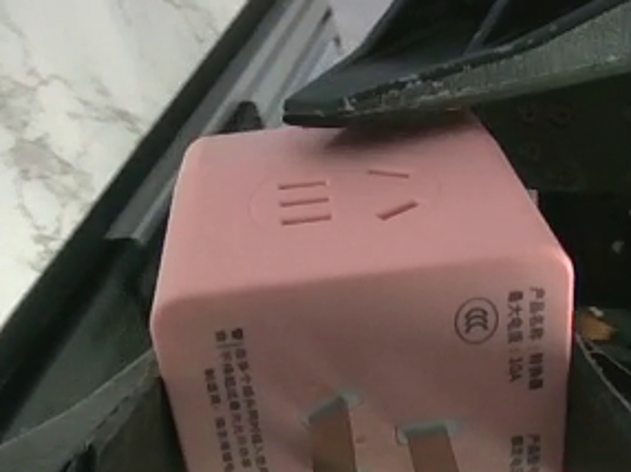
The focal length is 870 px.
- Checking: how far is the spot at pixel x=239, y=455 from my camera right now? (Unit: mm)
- 129 mm
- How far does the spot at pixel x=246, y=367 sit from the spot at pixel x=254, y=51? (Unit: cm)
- 56.9 cm
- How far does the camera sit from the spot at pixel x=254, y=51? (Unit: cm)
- 66.8 cm
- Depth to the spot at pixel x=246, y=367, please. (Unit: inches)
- 4.8 in
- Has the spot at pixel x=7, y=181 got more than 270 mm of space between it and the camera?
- yep
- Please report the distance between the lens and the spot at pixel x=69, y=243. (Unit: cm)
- 46.0 cm
